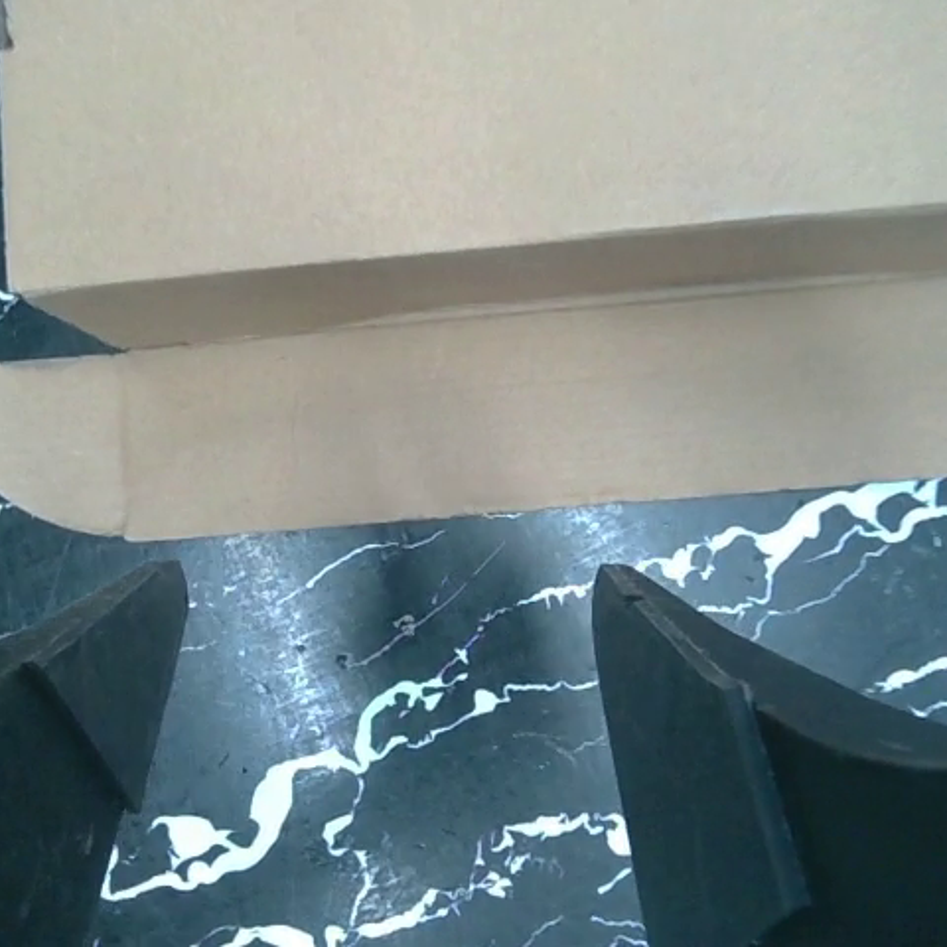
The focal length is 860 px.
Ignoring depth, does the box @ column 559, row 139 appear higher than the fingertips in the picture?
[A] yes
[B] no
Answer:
A
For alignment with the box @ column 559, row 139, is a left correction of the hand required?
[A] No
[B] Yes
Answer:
A
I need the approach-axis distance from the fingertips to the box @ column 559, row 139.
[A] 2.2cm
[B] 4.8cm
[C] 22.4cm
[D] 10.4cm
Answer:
D
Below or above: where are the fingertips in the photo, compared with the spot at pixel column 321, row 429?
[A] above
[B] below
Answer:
B
